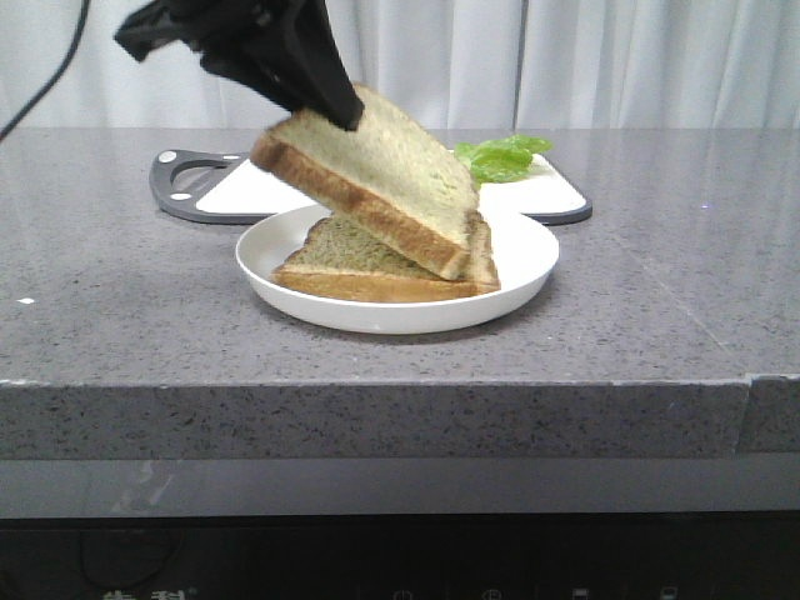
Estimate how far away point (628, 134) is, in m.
0.849
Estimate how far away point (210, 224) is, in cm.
44.9
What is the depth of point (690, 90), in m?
0.856
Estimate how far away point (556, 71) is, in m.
0.823
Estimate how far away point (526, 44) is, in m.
0.804
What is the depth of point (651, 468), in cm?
30.2
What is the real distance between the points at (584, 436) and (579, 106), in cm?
68.3
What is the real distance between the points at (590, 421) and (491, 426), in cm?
4.3
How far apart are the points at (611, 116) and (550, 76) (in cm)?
10.9
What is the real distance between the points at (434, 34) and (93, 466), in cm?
70.7
